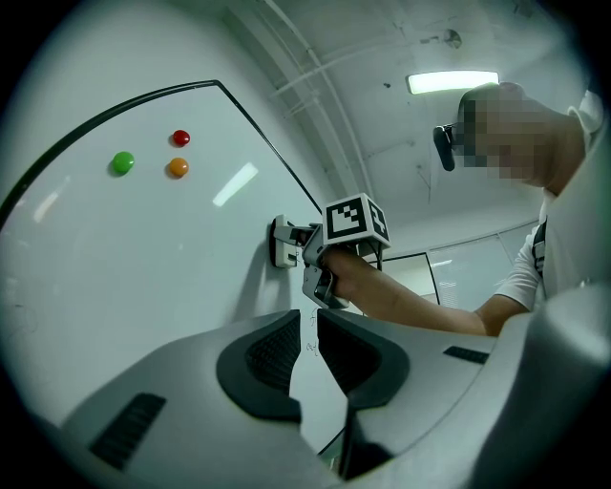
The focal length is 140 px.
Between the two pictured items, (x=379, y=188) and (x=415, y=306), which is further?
(x=379, y=188)

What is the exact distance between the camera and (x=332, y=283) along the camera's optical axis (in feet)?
0.653

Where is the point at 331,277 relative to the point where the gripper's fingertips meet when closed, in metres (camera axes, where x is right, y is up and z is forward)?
(0.026, 0.003, 0.089)

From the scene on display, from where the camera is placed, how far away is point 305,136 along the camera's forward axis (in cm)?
181.7

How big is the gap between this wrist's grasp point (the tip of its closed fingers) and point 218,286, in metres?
0.157

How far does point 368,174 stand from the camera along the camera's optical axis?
2.274 meters

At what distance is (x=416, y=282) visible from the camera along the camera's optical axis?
1.755 m

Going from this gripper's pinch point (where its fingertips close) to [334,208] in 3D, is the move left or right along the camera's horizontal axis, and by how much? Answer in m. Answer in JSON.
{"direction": "right", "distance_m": 0.029}

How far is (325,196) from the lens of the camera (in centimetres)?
208.3

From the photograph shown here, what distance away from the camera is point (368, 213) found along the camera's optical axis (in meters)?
0.167

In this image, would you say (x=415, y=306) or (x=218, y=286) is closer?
(x=415, y=306)

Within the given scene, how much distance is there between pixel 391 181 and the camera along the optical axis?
2302 millimetres

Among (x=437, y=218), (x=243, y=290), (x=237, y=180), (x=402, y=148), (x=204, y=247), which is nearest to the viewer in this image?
(x=204, y=247)

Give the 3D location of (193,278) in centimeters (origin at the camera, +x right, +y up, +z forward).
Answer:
(-15.0, -4.8, 15.7)

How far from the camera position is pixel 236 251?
224 millimetres

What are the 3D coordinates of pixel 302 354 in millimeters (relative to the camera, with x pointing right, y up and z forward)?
(-13, -269, 290)

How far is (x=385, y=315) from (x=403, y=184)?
2.950 m

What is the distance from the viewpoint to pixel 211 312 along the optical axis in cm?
16.5

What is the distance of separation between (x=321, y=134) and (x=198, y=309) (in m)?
2.193

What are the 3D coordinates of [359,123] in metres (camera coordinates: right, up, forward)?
(0.728, 1.668, 1.632)

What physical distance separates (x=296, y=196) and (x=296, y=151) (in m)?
1.309

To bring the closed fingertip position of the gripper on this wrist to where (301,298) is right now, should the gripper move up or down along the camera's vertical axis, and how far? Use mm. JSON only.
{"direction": "down", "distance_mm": 87}

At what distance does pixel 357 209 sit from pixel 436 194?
10.750 ft

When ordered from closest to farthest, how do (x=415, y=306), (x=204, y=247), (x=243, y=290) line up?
(x=415, y=306) → (x=204, y=247) → (x=243, y=290)

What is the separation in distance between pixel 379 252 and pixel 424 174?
2970 mm

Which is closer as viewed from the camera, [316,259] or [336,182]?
[316,259]

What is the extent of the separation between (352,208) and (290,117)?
6.452 ft
